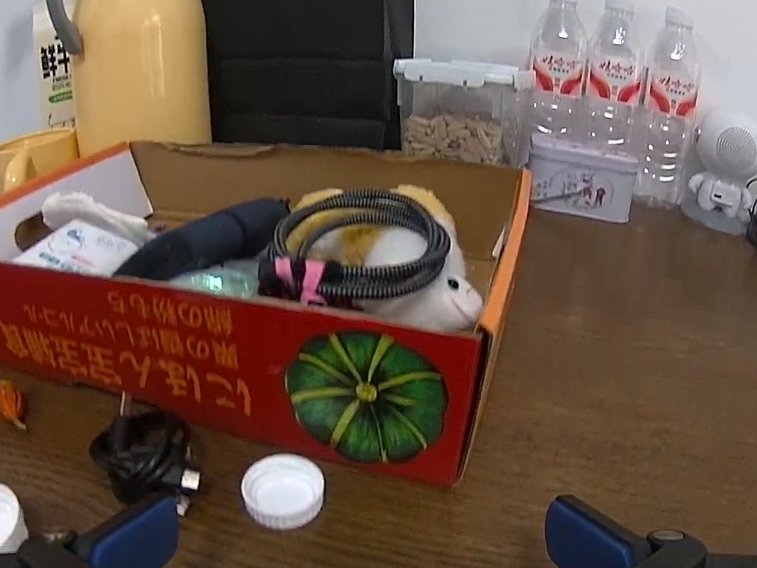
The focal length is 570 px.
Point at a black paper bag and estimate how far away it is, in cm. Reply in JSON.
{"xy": [303, 8], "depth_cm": 48.6}
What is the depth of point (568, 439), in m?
0.24
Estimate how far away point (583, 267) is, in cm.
39.7
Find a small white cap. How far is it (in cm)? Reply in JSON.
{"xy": [284, 492], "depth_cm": 20.0}
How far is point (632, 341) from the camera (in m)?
0.31
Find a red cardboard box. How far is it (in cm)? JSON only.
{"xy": [181, 340], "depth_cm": 21.1}
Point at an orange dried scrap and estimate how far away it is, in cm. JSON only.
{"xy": [9, 400], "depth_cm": 23.5}
